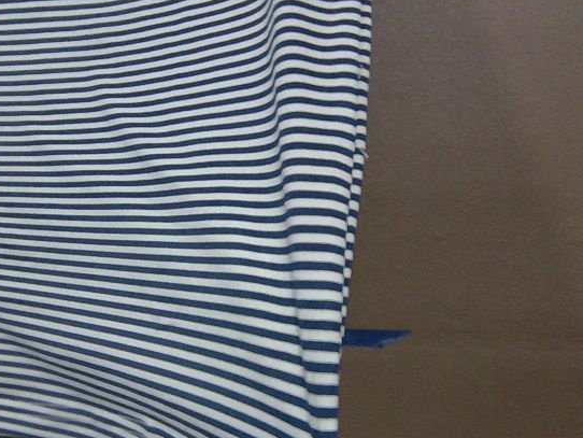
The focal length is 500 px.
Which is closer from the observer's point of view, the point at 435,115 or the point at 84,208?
the point at 84,208

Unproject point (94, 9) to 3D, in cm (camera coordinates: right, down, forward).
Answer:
(-10.7, -11.4, 27.1)

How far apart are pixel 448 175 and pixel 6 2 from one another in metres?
0.256

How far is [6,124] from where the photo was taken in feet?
0.836

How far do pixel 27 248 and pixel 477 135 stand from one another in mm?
232

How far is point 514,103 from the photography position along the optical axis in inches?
10.20

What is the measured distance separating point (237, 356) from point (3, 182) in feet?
0.497

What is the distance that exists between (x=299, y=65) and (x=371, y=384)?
176 millimetres

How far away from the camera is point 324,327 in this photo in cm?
18.1

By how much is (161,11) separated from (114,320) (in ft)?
0.540

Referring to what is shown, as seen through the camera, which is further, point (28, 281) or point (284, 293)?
point (28, 281)

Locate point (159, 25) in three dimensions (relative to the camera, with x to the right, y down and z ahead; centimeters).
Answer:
(-7.0, -10.3, 26.7)

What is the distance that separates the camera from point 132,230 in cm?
23.1

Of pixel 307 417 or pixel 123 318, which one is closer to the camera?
pixel 307 417

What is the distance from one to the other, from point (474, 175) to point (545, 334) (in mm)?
92

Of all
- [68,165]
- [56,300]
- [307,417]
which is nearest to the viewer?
[307,417]

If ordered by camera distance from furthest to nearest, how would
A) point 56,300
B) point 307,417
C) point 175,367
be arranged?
point 56,300, point 175,367, point 307,417

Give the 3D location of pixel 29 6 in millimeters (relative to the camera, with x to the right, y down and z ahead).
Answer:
(-142, -115, 270)

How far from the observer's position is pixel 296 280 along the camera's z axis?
0.192 m

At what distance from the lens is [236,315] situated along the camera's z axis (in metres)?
0.201

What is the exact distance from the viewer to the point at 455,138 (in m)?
0.265

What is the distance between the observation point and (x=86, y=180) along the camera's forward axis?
0.791 ft

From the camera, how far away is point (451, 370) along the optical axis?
0.271 meters
